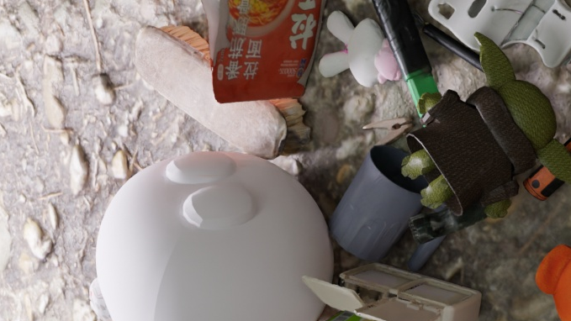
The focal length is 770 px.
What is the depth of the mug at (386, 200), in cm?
85.7
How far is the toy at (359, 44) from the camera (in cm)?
85.7
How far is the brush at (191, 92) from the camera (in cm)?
96.1
